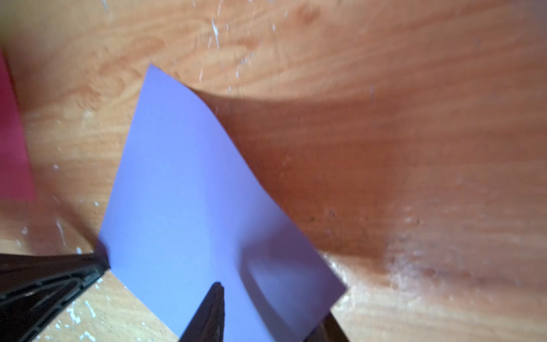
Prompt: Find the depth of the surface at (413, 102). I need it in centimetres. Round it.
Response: about 9 cm

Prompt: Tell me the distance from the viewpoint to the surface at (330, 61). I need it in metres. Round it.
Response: about 0.10 m

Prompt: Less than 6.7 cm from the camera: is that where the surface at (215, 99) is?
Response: no

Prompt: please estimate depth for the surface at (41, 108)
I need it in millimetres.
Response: about 161 mm

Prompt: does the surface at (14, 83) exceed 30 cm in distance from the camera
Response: no

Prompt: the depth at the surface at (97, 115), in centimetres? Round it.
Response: about 15 cm

